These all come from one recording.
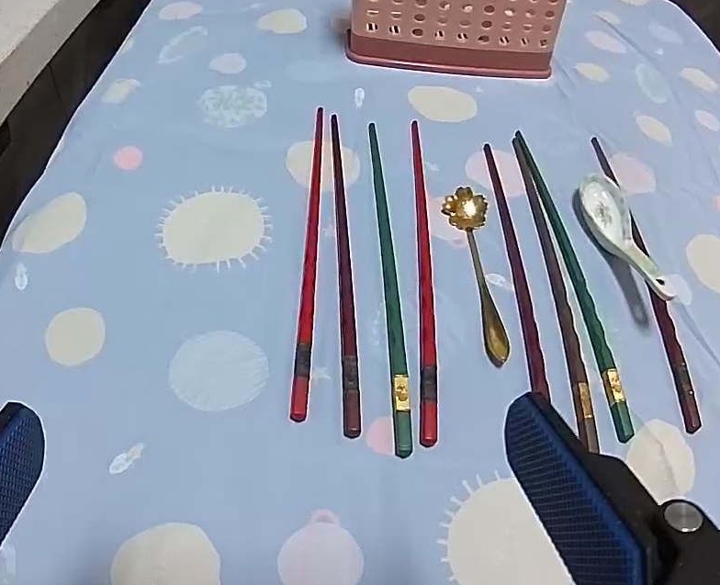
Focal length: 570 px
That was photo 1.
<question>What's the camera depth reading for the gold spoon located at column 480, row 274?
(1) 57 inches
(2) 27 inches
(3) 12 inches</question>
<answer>3</answer>
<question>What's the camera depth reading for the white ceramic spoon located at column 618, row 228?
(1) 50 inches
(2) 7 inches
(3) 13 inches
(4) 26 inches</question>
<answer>3</answer>
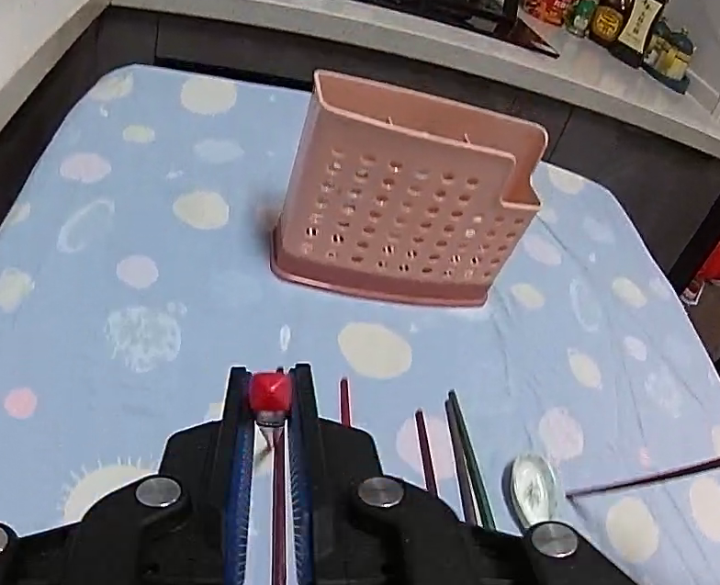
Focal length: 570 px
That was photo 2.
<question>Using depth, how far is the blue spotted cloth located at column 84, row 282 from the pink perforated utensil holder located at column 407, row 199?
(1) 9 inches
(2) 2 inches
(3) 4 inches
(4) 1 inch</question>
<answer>1</answer>
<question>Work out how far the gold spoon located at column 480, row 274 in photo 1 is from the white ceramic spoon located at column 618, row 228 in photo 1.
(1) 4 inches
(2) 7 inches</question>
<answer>1</answer>
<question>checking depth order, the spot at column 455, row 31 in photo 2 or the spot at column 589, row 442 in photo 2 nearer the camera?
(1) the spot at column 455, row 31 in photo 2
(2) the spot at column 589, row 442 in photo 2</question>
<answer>2</answer>
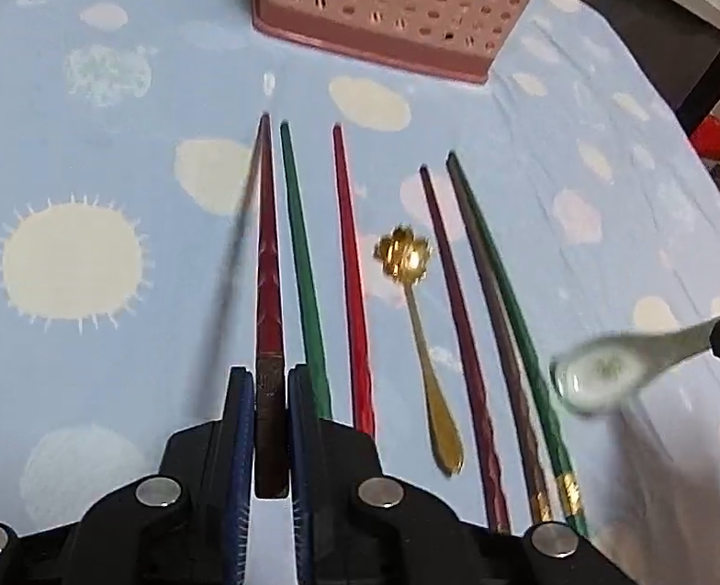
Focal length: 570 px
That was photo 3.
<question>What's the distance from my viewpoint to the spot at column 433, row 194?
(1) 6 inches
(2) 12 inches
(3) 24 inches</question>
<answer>2</answer>
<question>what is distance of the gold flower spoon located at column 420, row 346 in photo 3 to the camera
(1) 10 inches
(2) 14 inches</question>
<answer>1</answer>
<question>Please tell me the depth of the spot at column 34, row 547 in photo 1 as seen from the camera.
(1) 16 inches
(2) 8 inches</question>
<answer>2</answer>
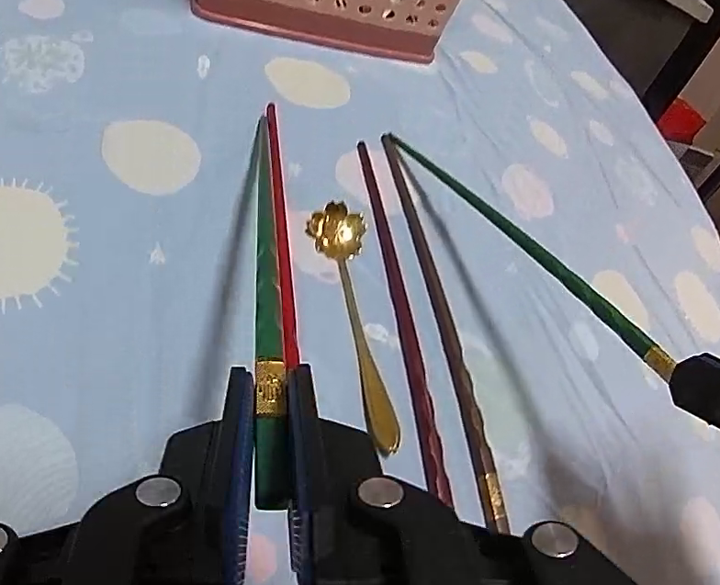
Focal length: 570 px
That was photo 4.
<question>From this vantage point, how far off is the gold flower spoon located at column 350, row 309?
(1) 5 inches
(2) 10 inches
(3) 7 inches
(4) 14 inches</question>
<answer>2</answer>
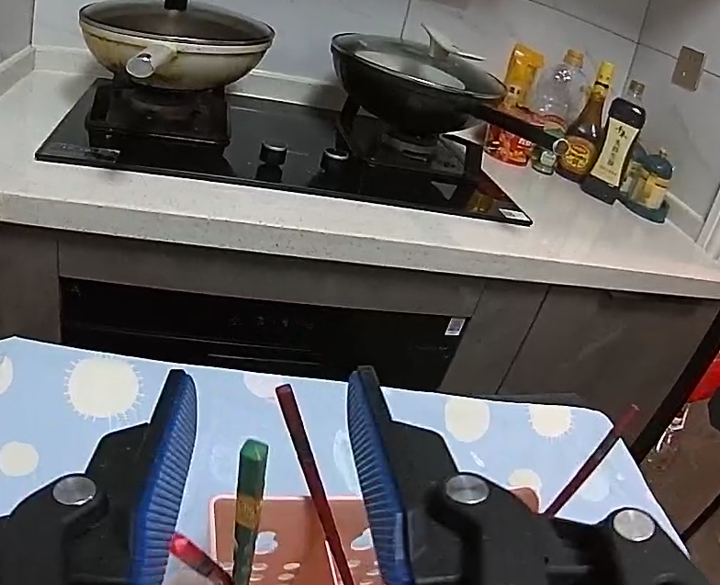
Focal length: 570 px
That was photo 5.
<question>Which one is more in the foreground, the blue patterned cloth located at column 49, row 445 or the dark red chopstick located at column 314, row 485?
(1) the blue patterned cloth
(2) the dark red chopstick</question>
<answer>2</answer>
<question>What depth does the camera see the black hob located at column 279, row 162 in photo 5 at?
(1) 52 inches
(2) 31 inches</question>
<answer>2</answer>
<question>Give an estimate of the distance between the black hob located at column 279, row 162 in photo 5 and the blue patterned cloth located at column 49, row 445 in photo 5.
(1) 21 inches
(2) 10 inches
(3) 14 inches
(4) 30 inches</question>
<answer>1</answer>
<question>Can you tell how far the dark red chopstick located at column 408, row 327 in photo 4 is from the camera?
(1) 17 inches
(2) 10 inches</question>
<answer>2</answer>
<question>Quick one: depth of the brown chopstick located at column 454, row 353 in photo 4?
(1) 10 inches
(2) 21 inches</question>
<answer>1</answer>
